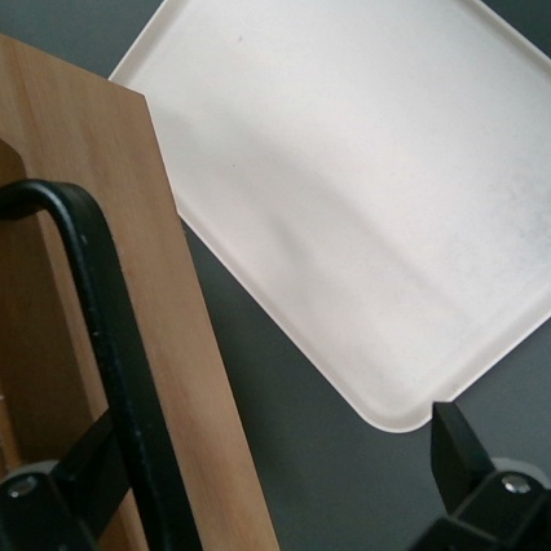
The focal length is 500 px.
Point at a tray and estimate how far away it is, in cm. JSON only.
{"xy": [409, 177], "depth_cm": 36.6}
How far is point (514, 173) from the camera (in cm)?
34.3
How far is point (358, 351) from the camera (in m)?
0.385
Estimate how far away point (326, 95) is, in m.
0.381
